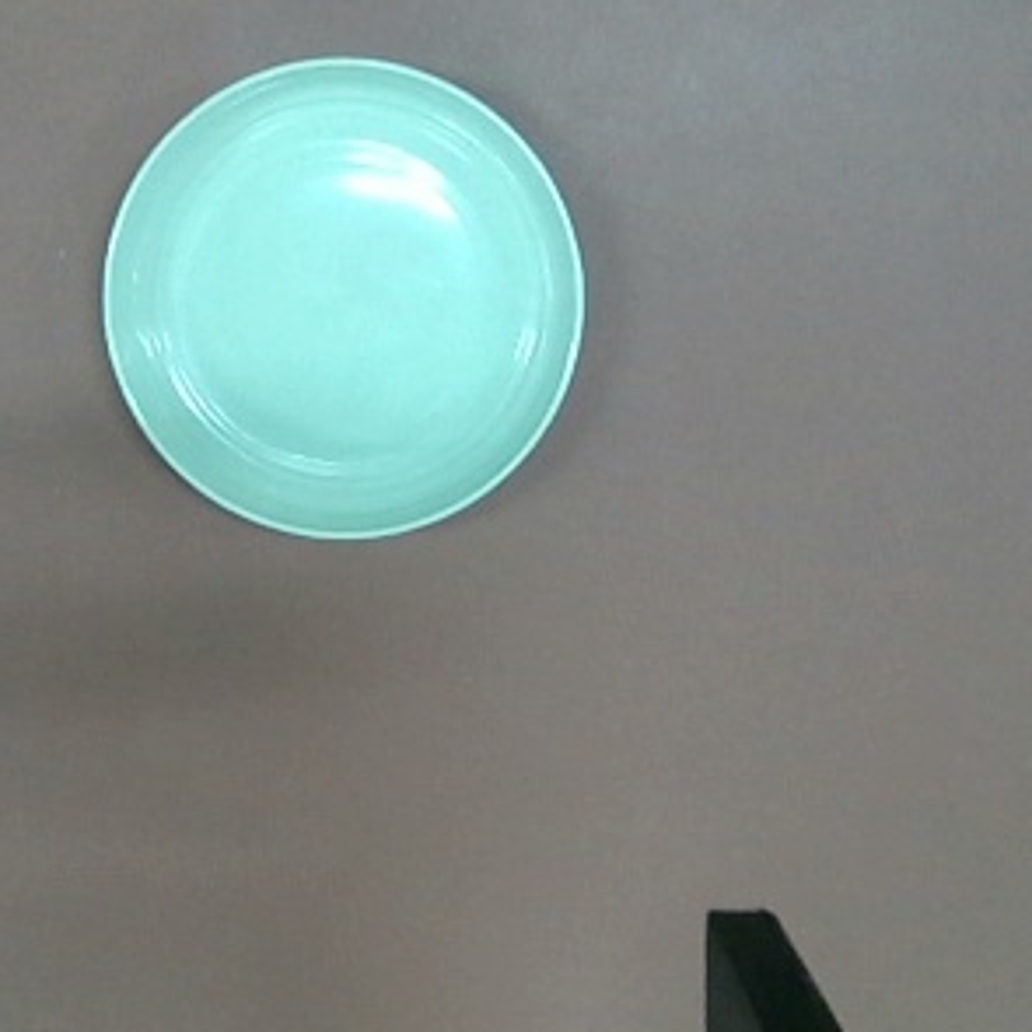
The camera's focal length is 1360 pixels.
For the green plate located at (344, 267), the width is 0.197 metres.
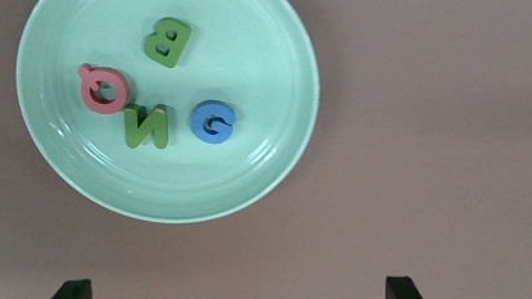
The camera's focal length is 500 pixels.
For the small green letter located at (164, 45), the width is 0.022 metres.
